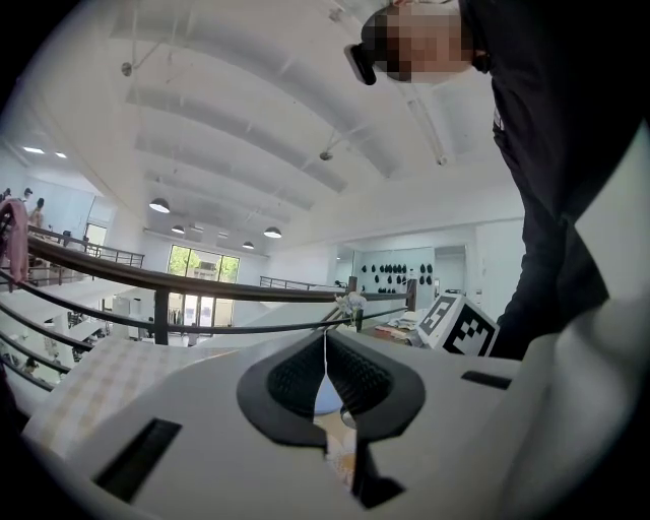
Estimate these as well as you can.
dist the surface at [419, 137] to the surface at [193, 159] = 17 ft
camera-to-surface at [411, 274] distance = 11 ft
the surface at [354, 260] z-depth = 18 ft
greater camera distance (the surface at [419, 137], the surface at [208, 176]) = the surface at [208, 176]
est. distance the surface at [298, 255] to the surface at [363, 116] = 15 ft
